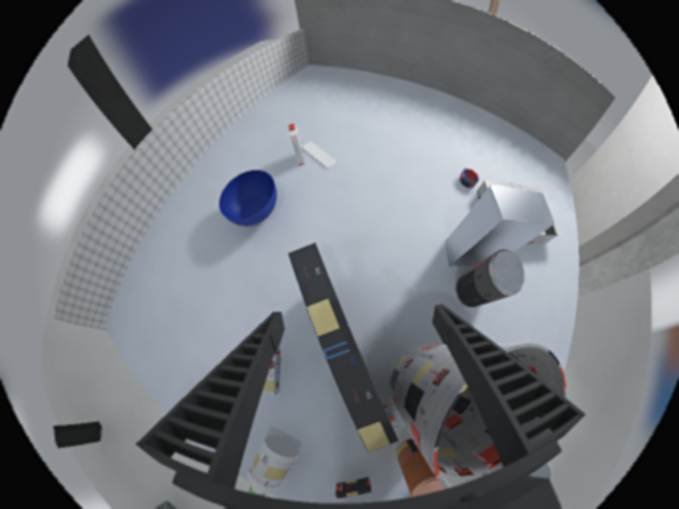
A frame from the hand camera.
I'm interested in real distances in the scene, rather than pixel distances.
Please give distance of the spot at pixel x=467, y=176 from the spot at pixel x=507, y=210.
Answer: 27.3 centimeters
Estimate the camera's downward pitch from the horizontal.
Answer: 69 deg
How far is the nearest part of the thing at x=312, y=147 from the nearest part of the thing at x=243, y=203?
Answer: 12.3 centimeters
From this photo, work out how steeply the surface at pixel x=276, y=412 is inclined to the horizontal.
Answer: 0 deg
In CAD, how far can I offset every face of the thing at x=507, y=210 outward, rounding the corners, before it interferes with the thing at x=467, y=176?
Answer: 12.7 centimeters
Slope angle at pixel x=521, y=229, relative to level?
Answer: 90 deg
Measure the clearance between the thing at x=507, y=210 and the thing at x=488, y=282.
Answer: 1.4 centimeters
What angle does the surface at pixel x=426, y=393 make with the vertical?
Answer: 0 deg
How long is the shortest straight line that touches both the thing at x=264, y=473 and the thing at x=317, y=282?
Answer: 13.2 centimeters
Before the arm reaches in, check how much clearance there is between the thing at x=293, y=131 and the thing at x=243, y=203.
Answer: 8.0 centimeters
